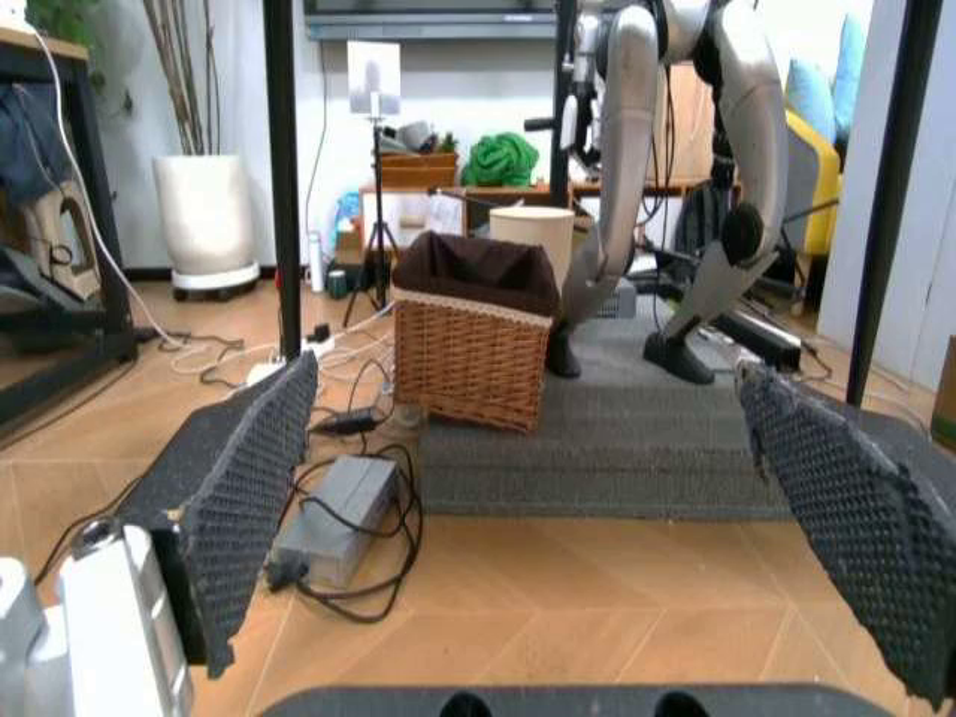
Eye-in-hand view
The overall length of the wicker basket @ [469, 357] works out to 284mm.
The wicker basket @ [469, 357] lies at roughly 929mm from the camera.
